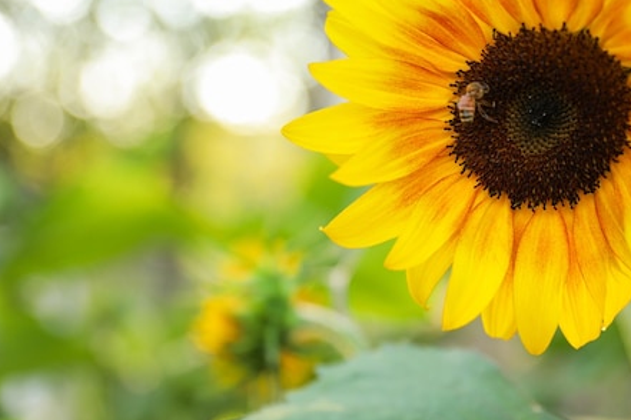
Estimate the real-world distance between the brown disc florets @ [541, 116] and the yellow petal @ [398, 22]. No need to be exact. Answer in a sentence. The direct distance between the brown disc florets @ [541, 116] and the yellow petal @ [398, 22] works out to 2 inches.
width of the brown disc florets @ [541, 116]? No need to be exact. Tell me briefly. Edge to edge, the brown disc florets @ [541, 116] span 2 inches.
